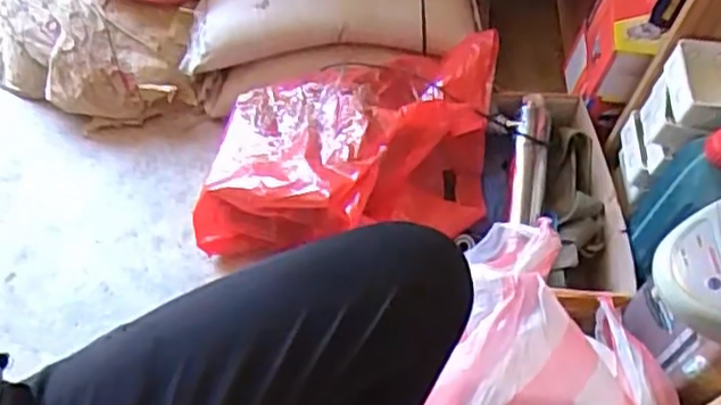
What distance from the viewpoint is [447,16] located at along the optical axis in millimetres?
1324

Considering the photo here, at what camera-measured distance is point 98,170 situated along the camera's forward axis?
1322 millimetres

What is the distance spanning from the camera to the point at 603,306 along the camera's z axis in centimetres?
98.9

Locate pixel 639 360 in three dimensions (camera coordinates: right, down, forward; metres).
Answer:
(0.339, 0.191, 0.898)

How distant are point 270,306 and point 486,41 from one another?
782mm

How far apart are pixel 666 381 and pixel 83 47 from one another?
110.3cm

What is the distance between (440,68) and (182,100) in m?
0.478

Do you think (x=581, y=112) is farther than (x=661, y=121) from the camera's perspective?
Yes

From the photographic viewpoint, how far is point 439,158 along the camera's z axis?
118.8 cm

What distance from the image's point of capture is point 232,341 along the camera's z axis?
1.799 ft

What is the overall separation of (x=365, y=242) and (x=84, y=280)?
74.2cm

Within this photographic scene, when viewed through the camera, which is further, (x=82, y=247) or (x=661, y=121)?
(x=82, y=247)

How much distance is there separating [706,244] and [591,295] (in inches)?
10.33

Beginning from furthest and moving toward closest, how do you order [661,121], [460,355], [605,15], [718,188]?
1. [605,15]
2. [661,121]
3. [718,188]
4. [460,355]

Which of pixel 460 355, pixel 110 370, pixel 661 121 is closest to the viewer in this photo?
pixel 110 370

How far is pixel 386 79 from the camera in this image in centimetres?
122.0

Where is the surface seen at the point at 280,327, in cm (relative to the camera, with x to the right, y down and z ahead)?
(-6.0, 9.4, 55.7)

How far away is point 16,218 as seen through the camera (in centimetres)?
129.0

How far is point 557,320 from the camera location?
2.512 feet

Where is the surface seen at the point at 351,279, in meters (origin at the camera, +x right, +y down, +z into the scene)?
(-0.007, 0.061, 0.585)

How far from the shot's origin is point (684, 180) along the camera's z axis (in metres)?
0.950

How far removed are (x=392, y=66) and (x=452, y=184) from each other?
22.3 cm
